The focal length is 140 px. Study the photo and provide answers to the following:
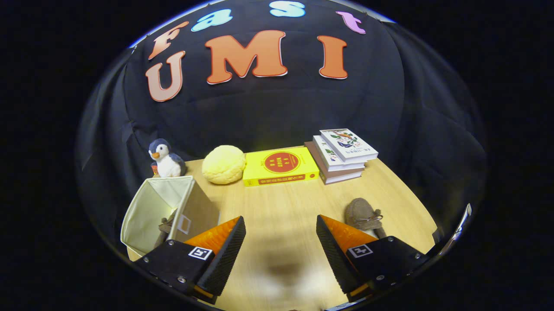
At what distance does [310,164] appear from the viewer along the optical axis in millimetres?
494

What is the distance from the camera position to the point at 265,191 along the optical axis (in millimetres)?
445

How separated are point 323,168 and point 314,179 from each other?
0.058 m

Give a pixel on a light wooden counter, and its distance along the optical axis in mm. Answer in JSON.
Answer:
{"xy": [281, 207], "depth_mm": 383}

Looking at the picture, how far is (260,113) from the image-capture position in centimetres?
61.7

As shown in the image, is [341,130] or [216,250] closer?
[216,250]

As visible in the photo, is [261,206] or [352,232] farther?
[261,206]

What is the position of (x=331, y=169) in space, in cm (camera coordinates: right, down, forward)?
(16.9, 3.4, 45.7)

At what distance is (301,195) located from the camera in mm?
422

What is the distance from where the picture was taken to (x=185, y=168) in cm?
52.8

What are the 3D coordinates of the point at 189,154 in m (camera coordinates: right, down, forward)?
(-0.539, -0.043, 0.714)

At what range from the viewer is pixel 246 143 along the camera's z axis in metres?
0.704

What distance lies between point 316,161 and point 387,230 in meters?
0.369

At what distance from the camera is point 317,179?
0.486 meters

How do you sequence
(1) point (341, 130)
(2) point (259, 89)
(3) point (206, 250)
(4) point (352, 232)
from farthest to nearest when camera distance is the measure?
(1) point (341, 130) → (2) point (259, 89) → (4) point (352, 232) → (3) point (206, 250)

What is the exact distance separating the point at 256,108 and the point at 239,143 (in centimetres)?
22.6

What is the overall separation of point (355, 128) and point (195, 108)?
34.09 inches

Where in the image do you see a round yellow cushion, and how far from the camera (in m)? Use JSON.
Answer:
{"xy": [224, 164], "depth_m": 0.423}

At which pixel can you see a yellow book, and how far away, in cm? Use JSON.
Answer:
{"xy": [280, 166], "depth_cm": 49.1}

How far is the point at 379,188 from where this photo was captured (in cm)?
41.2

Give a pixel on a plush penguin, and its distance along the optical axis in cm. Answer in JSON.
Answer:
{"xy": [165, 159], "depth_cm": 43.0}
